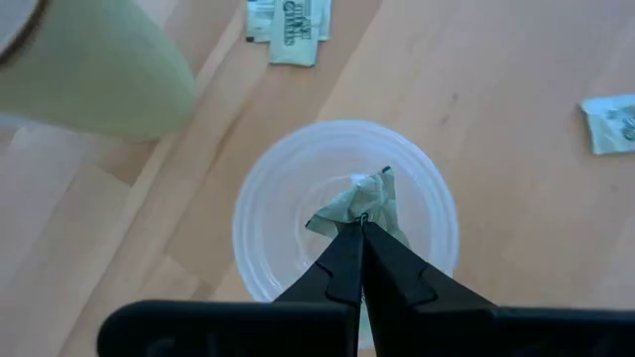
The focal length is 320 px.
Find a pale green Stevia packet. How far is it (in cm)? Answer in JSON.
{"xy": [609, 110], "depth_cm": 19.3}
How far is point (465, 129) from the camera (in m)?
0.20
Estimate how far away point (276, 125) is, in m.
0.22
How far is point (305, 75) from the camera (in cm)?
22.2
